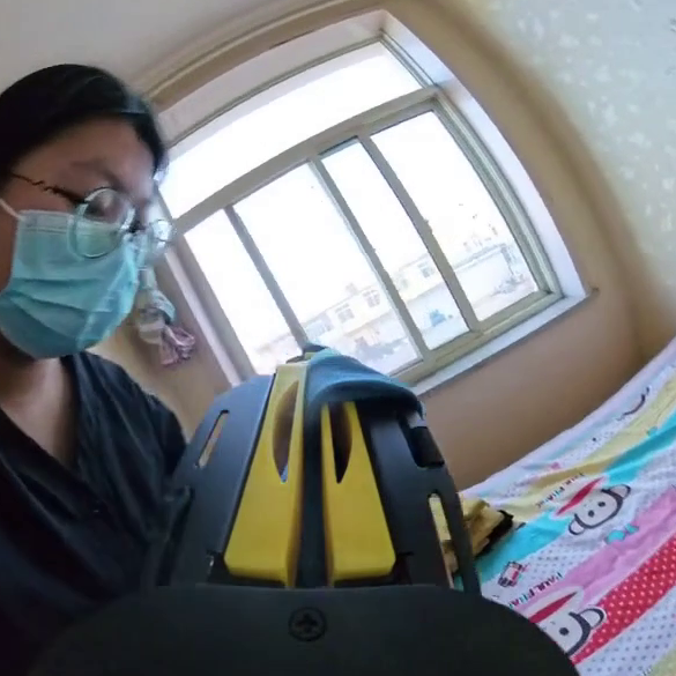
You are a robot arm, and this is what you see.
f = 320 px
distance from camera to the point at [443, 311] (feet) = 5
camera range to the point at [443, 388] (feet) = 4
the point at [176, 104] depth (from camera) (feet) = 4
